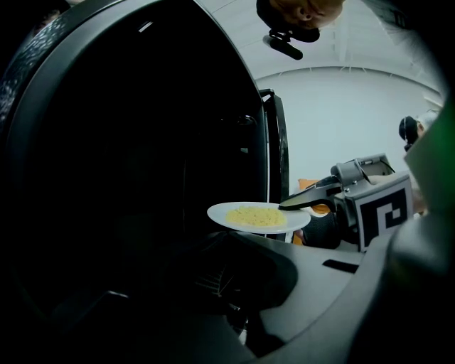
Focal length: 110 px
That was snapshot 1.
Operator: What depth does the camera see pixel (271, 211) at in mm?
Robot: 165 mm
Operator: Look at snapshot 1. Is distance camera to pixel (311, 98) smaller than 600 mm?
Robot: no
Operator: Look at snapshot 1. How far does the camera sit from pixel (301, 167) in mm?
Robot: 1227 mm
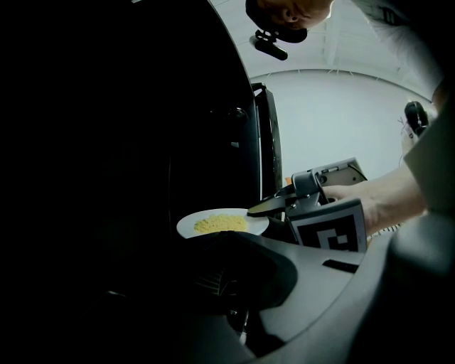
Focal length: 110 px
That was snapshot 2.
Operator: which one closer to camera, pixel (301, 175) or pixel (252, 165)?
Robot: pixel (301, 175)
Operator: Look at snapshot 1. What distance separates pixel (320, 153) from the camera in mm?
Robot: 1088 mm
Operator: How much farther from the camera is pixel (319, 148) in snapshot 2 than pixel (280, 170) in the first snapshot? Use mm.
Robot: 871 mm
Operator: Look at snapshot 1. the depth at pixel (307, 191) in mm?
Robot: 144 mm
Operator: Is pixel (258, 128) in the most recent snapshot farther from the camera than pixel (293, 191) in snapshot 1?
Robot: no
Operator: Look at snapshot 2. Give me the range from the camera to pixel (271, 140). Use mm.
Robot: 246 mm
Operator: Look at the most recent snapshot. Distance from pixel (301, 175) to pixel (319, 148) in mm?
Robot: 1572 mm
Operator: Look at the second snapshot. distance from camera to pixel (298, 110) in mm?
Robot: 1239 mm
